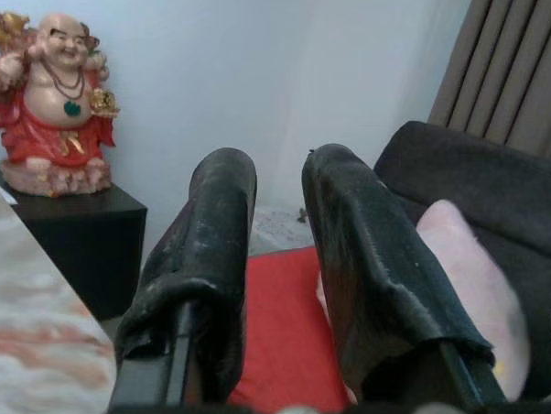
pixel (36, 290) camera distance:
34.0 cm
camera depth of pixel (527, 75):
138.9 cm
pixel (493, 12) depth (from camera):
144.4 cm
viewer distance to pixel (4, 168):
97.0 cm
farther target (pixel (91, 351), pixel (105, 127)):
pixel (105, 127)
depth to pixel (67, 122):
97.1 cm
